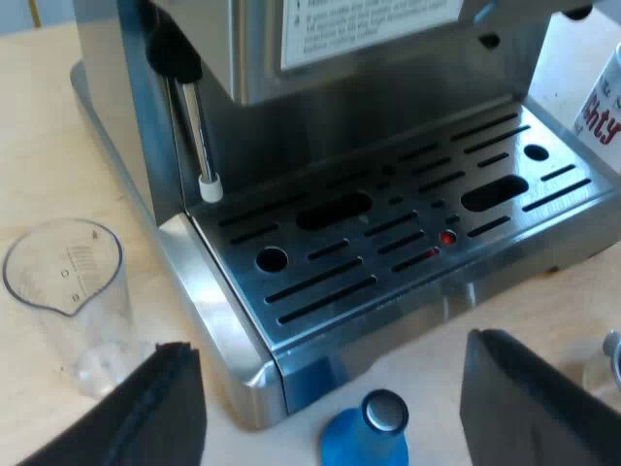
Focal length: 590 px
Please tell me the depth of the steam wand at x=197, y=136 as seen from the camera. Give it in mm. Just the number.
317
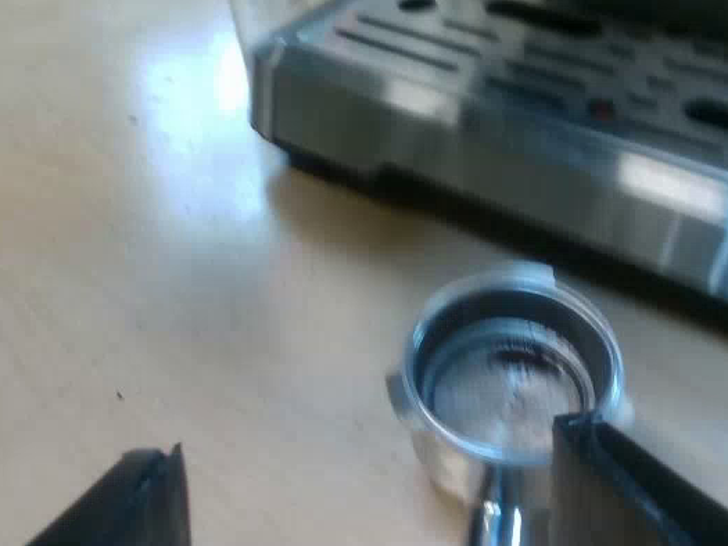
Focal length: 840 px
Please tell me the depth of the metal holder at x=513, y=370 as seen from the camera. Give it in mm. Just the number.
247
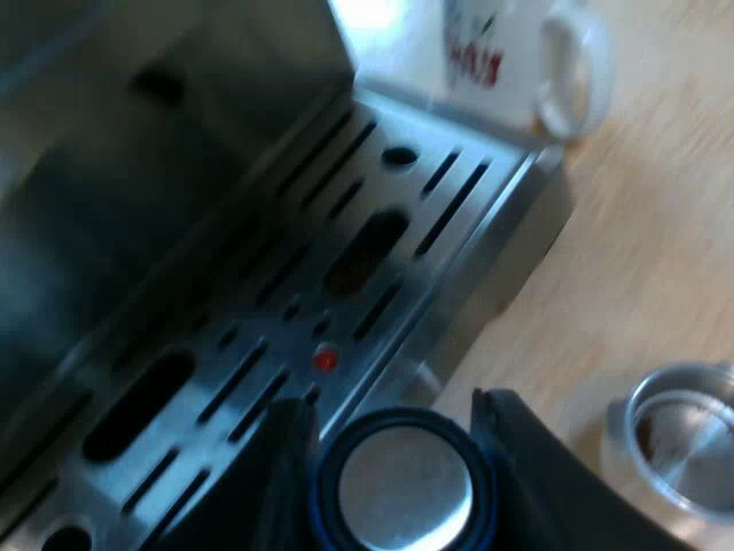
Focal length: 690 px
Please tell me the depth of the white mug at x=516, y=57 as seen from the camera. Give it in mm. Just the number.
374
